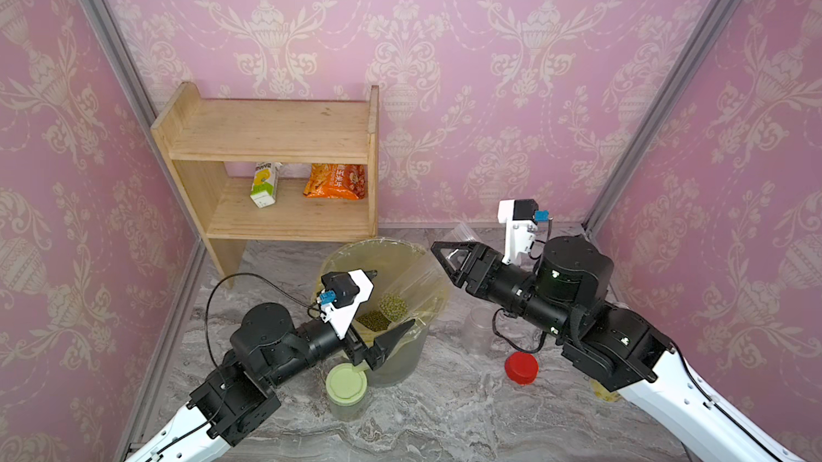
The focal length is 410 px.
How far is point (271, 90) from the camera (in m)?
0.94
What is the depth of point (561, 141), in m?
1.03
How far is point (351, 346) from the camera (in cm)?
52.9
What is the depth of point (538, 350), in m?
0.52
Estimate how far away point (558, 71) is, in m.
0.90
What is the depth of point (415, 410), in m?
0.88
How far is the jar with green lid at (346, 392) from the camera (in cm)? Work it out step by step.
Endpoints: (325, 392), (366, 392)
Physical span ≈ 7.7 cm
Span in the image = 366 - 325 = 41 px
Distance = focal length * physical span / span in the image = 410 * 7.7 / 41 = 77.0 cm
